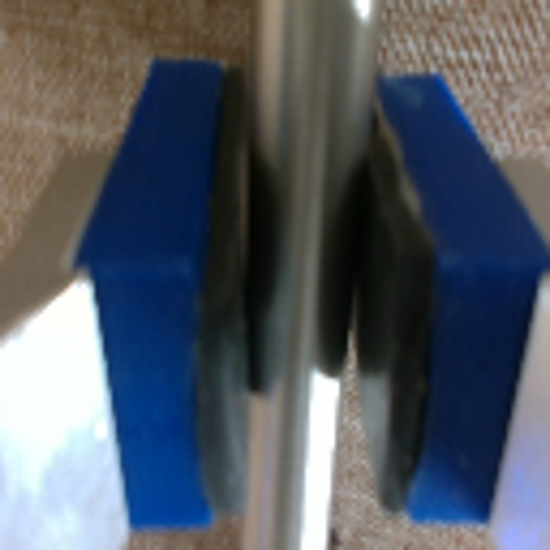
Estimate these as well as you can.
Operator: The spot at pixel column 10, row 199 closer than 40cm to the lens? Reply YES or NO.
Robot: YES
